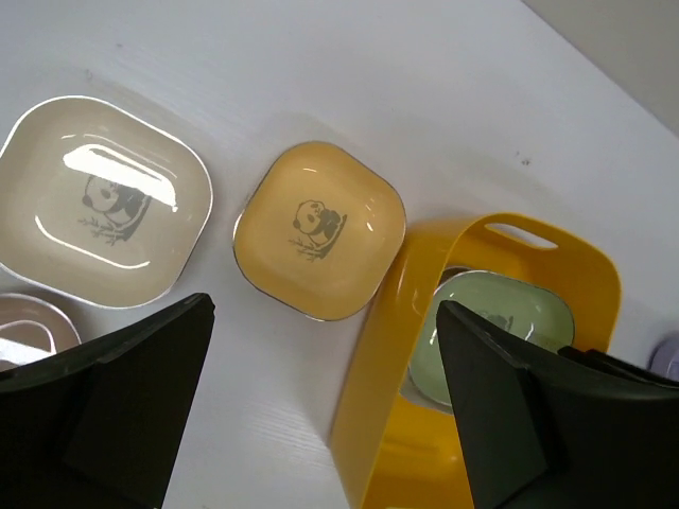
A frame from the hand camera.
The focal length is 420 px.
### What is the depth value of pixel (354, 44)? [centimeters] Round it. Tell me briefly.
Estimated at 39 cm.

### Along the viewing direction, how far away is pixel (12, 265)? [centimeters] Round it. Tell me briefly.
32 cm, roughly.

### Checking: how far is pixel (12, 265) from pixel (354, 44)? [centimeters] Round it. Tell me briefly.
It comes to 35 cm.

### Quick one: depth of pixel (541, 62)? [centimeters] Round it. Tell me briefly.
46 cm from the camera.

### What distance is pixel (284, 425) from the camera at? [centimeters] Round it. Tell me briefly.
Roughly 42 cm.

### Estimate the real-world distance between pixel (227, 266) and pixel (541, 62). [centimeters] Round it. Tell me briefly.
That's roughly 41 cm.

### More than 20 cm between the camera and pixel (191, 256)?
Yes

